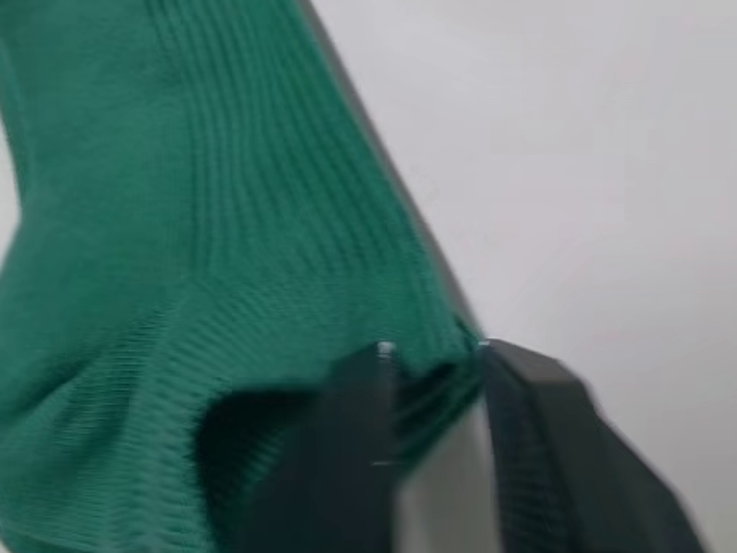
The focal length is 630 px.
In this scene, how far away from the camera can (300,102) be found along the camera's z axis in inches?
5.45

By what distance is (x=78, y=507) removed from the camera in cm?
10.5

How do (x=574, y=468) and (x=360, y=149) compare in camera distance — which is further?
(x=360, y=149)

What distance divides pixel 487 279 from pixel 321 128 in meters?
0.047

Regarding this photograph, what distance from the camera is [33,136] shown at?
151 millimetres

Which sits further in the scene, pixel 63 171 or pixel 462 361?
pixel 63 171

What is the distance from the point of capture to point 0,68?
165mm

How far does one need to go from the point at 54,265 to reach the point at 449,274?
80 millimetres

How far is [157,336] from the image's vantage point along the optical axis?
0.119m

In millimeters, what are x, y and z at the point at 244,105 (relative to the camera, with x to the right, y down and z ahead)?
(-28, -38, 143)

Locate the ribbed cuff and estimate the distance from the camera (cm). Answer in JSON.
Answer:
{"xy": [421, 387], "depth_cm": 9.7}

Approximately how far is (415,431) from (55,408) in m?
0.064

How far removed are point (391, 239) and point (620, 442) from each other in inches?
2.32

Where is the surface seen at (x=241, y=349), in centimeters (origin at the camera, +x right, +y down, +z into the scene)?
(-2.2, 1.3, 10.9)

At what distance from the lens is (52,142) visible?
5.83 inches

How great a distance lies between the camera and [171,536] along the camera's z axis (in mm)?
91

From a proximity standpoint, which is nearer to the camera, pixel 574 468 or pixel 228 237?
pixel 574 468

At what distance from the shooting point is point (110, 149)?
0.143 meters
